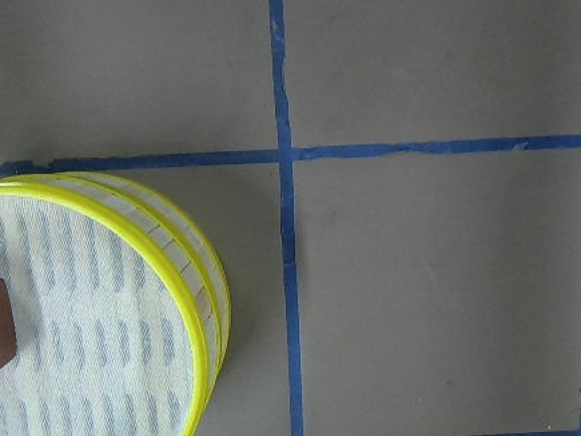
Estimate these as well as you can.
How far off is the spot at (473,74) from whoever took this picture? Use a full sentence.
The spot at (473,74) is at a depth of 0.463m.

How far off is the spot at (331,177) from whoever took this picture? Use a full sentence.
The spot at (331,177) is at a depth of 0.475m.

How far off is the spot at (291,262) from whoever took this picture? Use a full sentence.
The spot at (291,262) is at a depth of 0.484m.

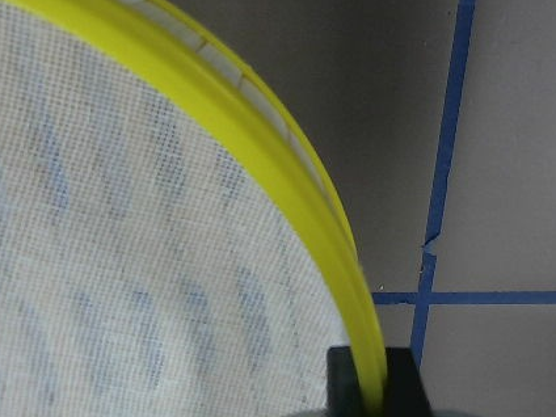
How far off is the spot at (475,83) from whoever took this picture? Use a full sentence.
The spot at (475,83) is at a depth of 0.361m.

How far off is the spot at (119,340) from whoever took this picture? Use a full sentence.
The spot at (119,340) is at a depth of 0.177m.

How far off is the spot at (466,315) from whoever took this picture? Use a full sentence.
The spot at (466,315) is at a depth of 0.432m.

